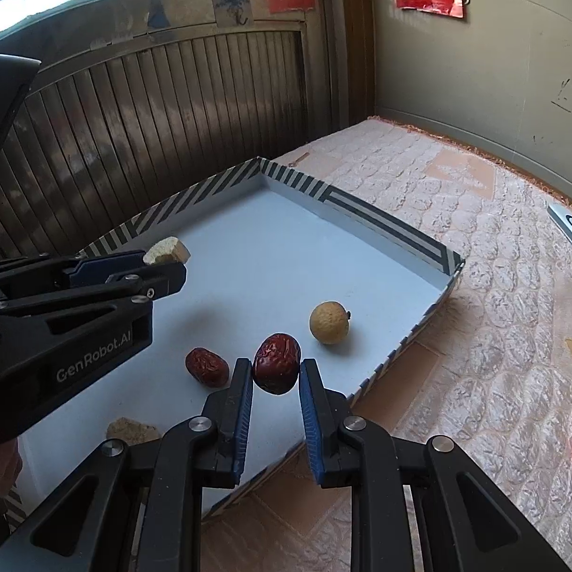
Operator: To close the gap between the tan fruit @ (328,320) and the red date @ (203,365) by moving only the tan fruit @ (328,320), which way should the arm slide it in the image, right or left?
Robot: left
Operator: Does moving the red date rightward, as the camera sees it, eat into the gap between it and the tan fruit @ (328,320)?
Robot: yes
